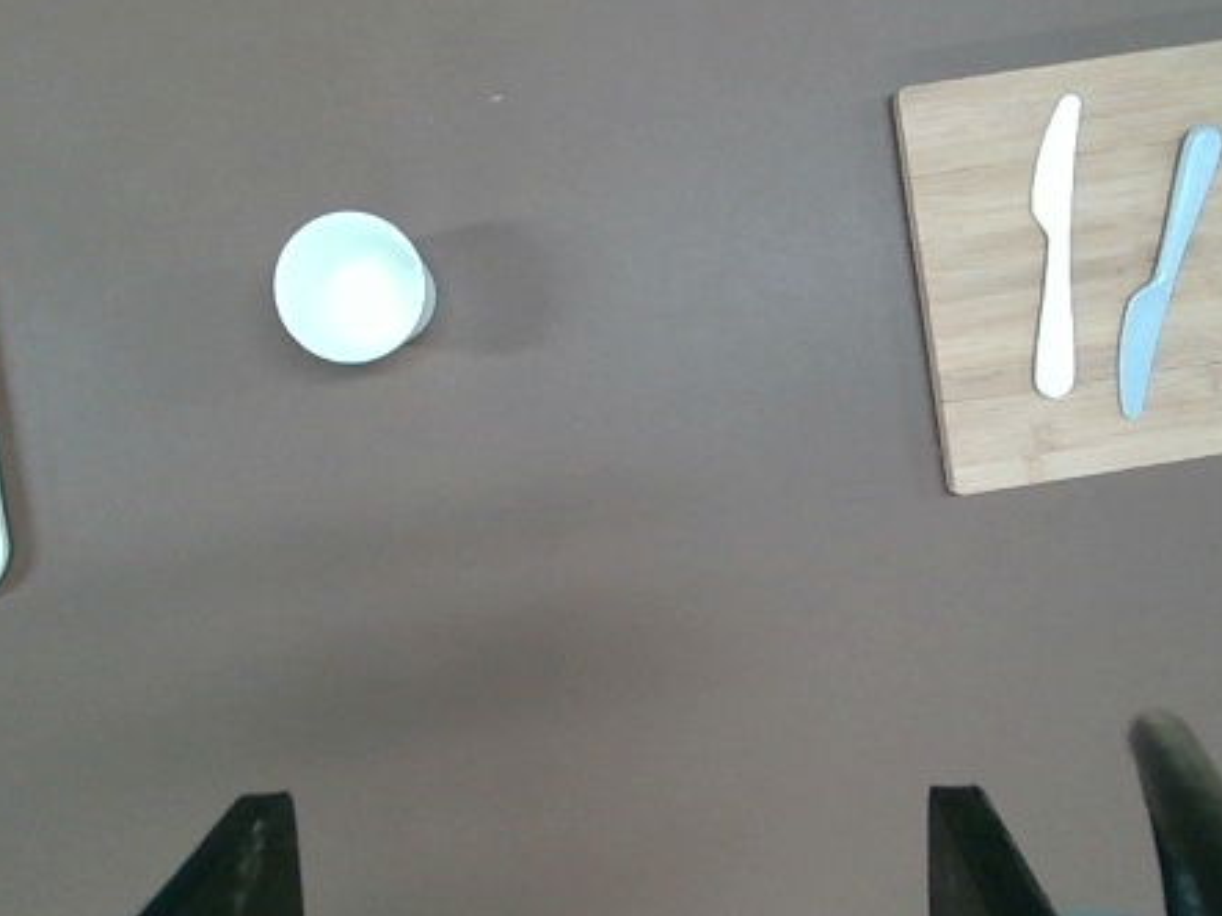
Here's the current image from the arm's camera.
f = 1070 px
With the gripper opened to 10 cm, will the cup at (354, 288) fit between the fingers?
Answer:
Yes
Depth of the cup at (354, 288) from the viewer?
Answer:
About 0.566 m
